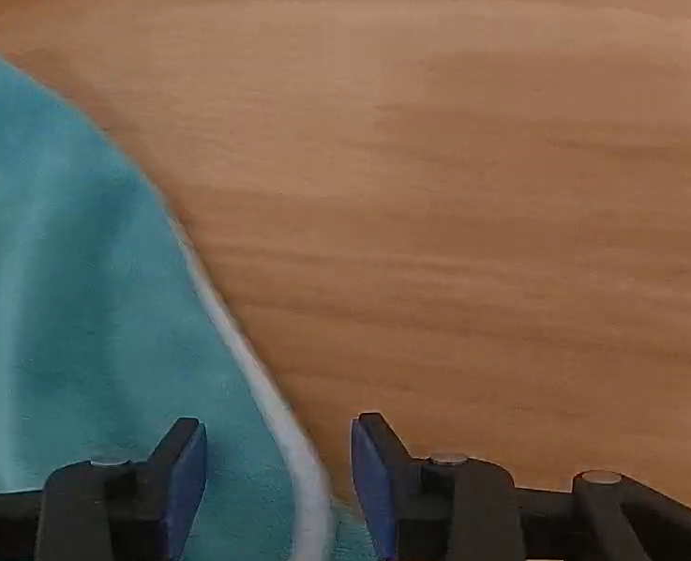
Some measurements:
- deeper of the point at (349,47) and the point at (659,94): point at (349,47)
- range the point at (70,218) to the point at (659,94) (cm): 17.8
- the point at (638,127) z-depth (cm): 18.3
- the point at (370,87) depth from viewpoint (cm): 21.1
